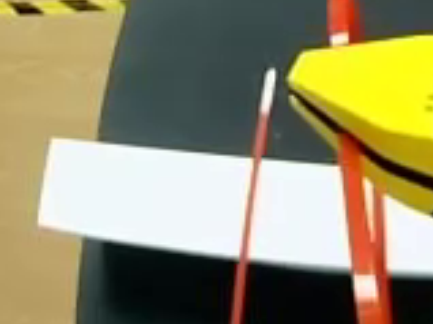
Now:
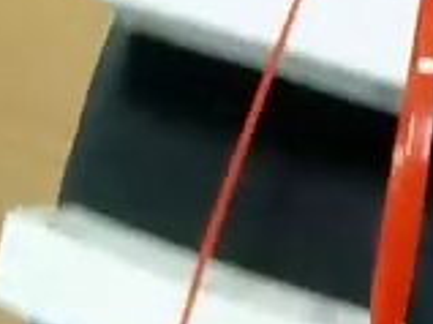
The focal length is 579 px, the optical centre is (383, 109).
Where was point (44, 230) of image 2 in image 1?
out of view
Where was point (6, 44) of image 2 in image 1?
out of view
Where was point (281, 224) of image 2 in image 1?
out of view
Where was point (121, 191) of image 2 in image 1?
out of view
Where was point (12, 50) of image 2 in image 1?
out of view
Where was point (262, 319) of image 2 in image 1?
out of view
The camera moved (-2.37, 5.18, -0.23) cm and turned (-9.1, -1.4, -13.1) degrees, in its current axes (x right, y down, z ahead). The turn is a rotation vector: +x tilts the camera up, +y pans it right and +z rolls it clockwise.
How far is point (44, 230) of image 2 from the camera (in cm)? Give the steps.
In image 1: out of view, so can't triangulate
Estimated depth ≈ 31.6 cm
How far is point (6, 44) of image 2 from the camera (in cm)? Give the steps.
In image 1: out of view, so can't triangulate
Estimated depth ≈ 119.9 cm
